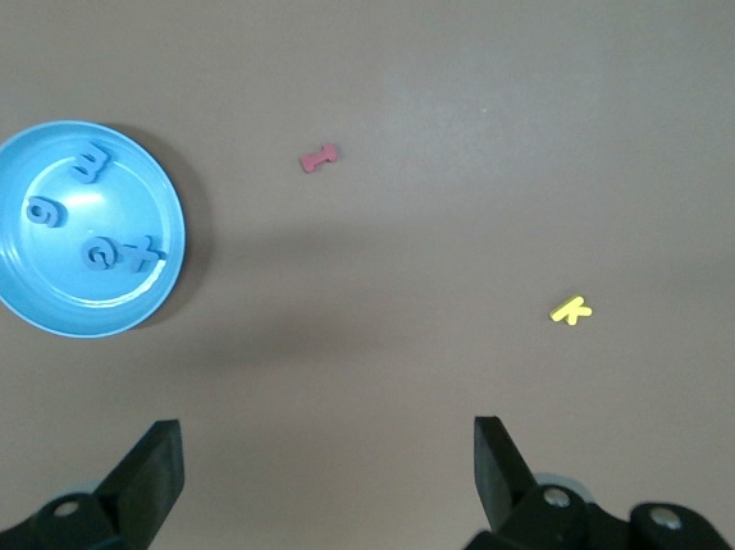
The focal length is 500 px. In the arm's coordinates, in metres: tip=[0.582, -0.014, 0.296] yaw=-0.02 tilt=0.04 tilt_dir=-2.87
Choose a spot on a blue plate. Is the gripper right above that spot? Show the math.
Blue plate: pixel (80, 233)
Going straight down, the gripper lands at: (361, 266)
Error right in the image: about -0.265 m
Error up in the image: about 0.036 m
Image right, in the arm's axes = (cos(yaw), sin(yaw)) = (cos(-0.02), sin(-0.02)) = (1.000, -0.020)
Image up, in the arm's axes = (-sin(yaw), cos(yaw)) = (0.020, 1.000)
Move = error right * image right + error up * image up = -0.265 * (1.000, -0.020) + 0.036 * (0.020, 1.000) = (-0.264, 0.041) m
Goal = tip + move = (0.582, -0.014) + (-0.264, 0.041) = (0.318, 0.027) m
Length of the move = sqrt((-0.264)^2 + 0.041^2) = 0.267 m
Lined up (within 0.02 m)? 0.267 >= 0.02, so no
